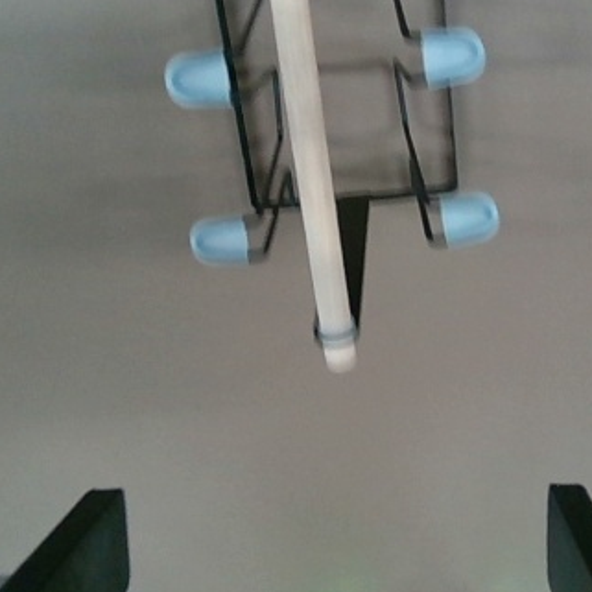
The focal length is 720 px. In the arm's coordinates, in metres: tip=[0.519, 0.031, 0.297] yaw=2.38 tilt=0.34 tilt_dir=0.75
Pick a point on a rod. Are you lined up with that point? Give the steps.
Rod: pixel (299, 72)
Where the gripper would land: (376, 125)
Offset right in the image ≈ -0.022 m
Offset up in the image ≈ 0.071 m
Image right, in the arm's axes = (cos(yaw), sin(yaw)) = (cos(2.38), sin(2.38)) = (-0.724, 0.690)
Image up, in the arm's axes = (-sin(yaw), cos(yaw)) = (-0.690, -0.724)
Move = offset right × image right + offset up × image up = -0.022 × (-0.724, 0.690) + 0.071 × (-0.690, -0.724) = (-0.033, -0.067) m
Target = tip + move = (0.519, 0.031) + (-0.033, -0.067) = (0.486, -0.036) m
Distance to move = √((-0.033)² + (-0.067)²) = 0.075 m
Lined up (within 0.02 m)? 0.075 ≥ 0.02, so no
